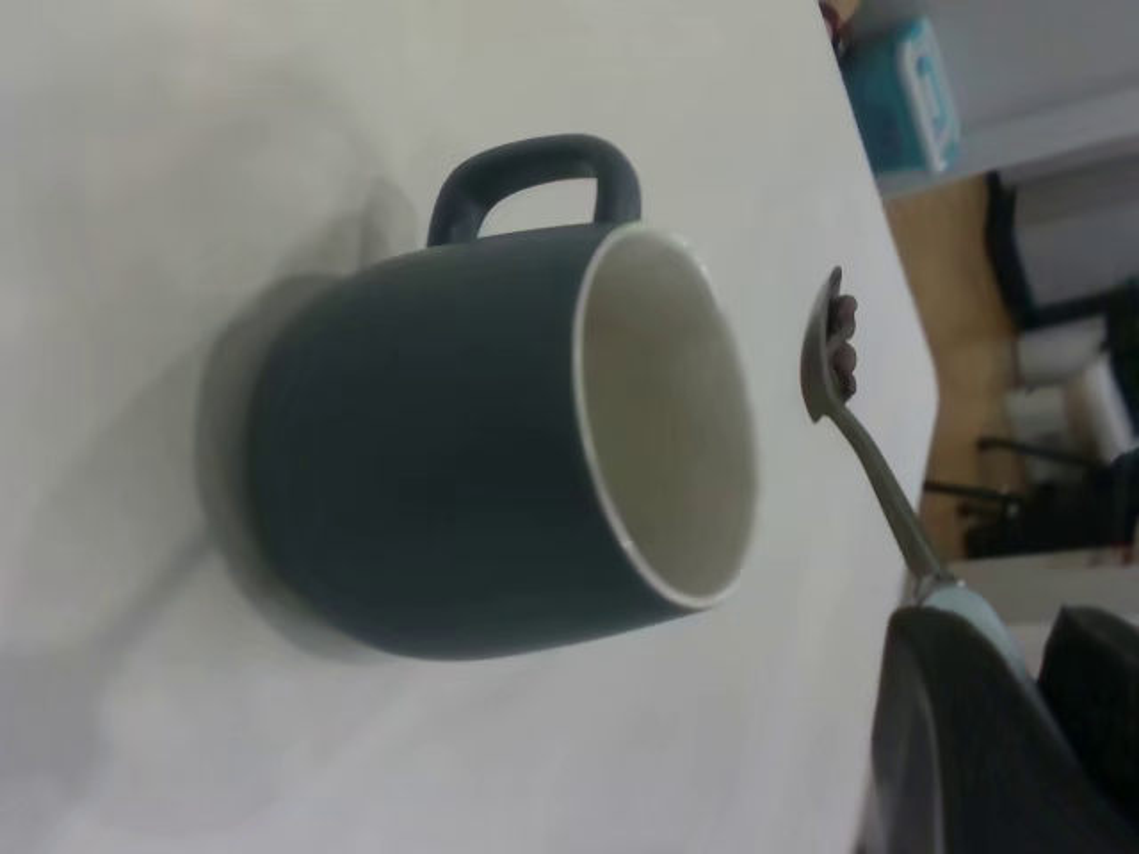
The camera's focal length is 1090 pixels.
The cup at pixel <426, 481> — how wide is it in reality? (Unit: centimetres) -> It's about 11.1 cm across.
